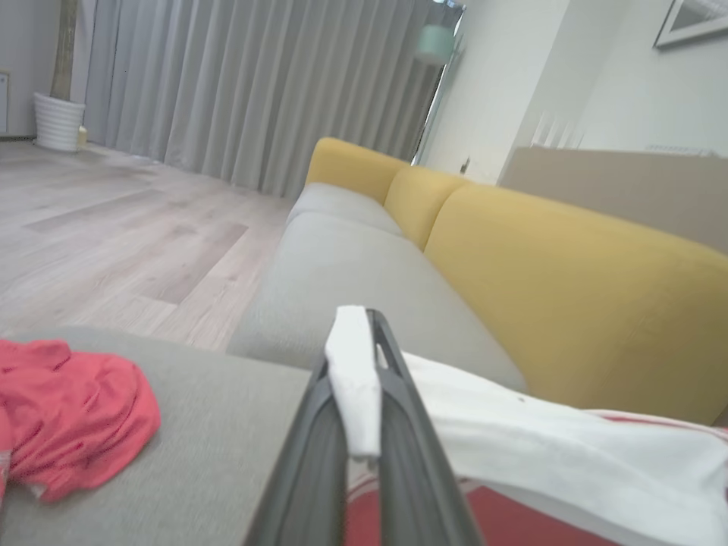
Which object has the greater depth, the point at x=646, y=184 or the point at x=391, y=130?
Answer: the point at x=391, y=130
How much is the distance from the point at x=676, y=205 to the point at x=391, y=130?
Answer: 303 centimeters
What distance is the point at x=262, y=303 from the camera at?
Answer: 68 centimeters
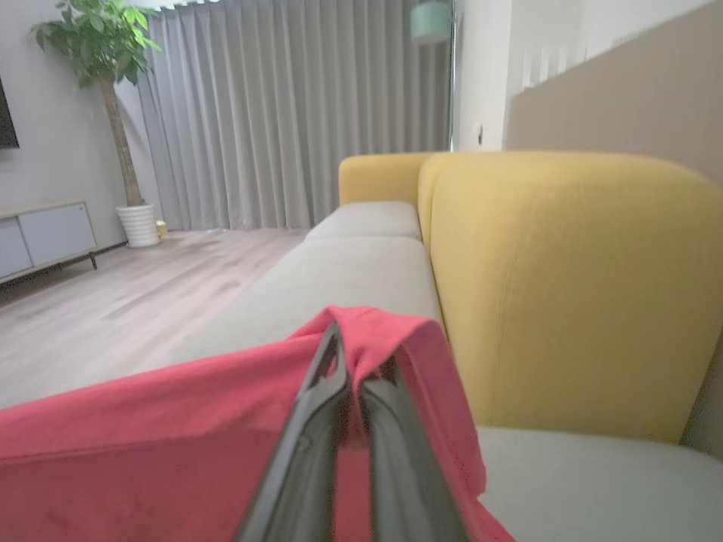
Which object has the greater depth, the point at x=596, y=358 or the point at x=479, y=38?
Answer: the point at x=479, y=38
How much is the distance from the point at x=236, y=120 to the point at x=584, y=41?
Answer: 309 centimeters
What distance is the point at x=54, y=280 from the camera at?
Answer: 248 centimeters
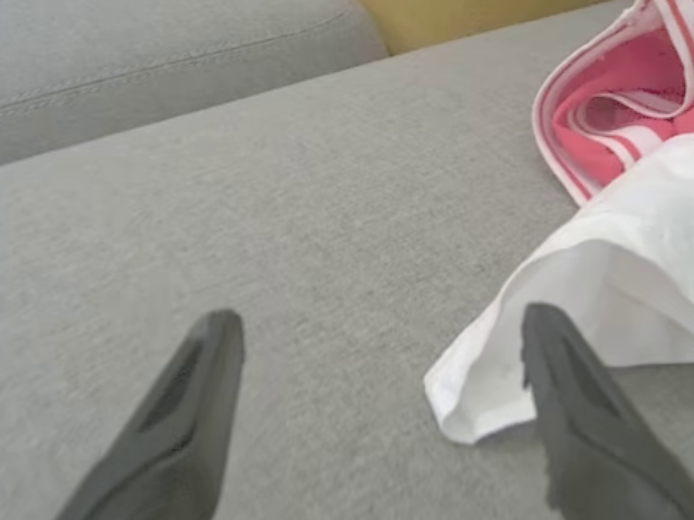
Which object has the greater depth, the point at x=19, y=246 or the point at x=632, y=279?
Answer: the point at x=19, y=246
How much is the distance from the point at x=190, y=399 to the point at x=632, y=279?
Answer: 13 centimeters
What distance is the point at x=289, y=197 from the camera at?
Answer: 28 centimeters
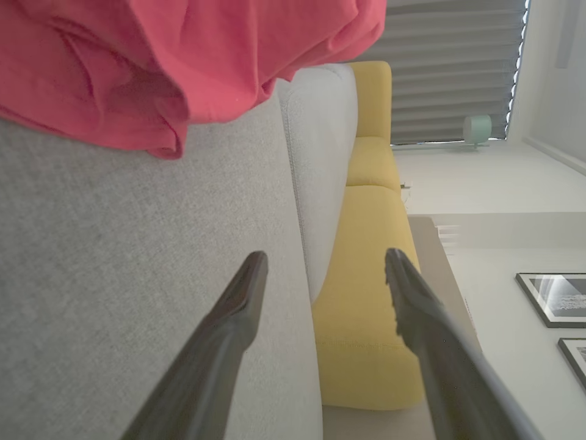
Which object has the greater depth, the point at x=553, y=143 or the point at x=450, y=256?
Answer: the point at x=553, y=143
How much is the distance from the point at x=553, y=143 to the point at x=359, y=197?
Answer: 277 centimeters
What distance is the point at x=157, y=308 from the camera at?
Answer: 16 centimeters
